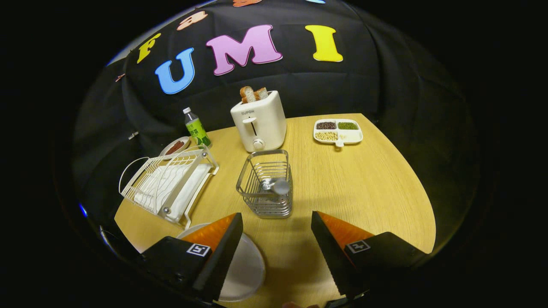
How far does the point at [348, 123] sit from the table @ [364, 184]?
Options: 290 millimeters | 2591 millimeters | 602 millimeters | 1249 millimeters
290 millimeters
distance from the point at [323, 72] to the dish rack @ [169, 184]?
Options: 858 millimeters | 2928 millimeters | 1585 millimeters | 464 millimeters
858 millimeters
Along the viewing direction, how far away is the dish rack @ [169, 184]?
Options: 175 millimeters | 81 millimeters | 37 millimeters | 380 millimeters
380 millimeters
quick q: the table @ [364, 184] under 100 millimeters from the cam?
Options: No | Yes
No
